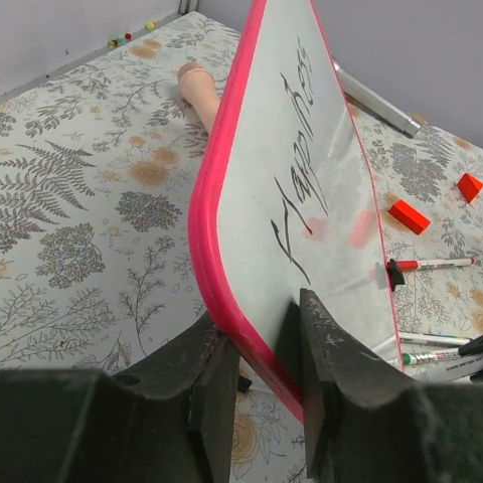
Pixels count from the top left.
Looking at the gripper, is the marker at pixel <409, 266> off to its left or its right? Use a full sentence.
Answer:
The side of the gripper that the marker at pixel <409, 266> is on is the right.
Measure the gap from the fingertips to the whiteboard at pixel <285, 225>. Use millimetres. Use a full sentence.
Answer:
Right now, the whiteboard is 30mm from the gripper tips.
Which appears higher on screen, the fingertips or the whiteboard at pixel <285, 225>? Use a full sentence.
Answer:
In the shot, the whiteboard at pixel <285, 225> appears higher than the fingertips.
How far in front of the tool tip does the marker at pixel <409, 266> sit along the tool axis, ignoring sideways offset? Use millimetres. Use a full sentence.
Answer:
Measured along the approach axis, the fingertips are short of the marker at pixel <409, 266> by 221mm.
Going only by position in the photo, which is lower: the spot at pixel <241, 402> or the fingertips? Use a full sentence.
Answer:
The spot at pixel <241, 402> is lower in the photo.
